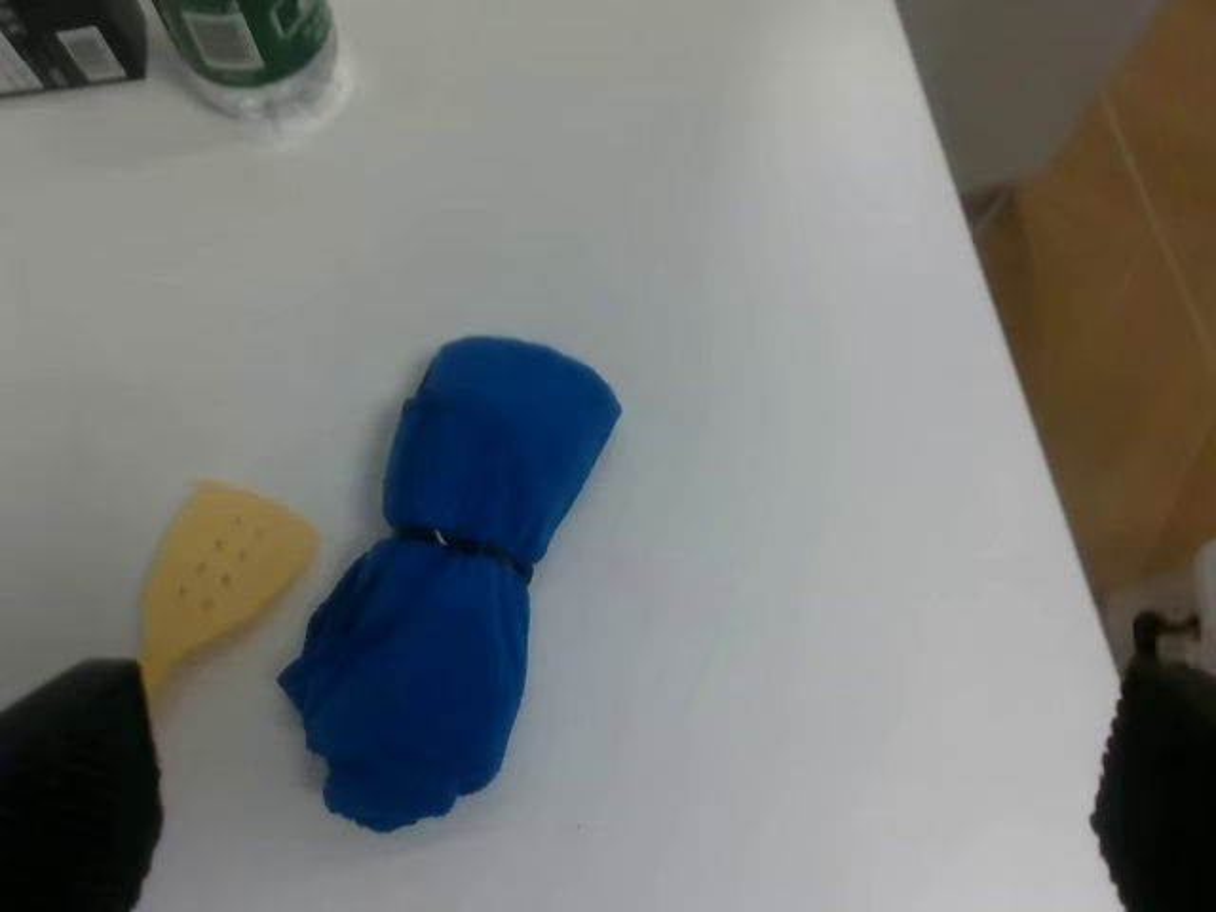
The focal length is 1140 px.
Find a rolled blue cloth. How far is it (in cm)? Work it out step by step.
Pixel: (456, 569)
Endpoints: (356, 822), (518, 341)
Apparent size = √((518 − 356)² + (822 − 341)²) = 508 px
True size ≈ 16.5 cm
Distance from the camera = focal length × true size / apparent size = 1140 × 16.5 / 508 = 37.0 cm
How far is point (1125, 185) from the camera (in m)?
1.313
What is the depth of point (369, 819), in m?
0.364
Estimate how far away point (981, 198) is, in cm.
123.1
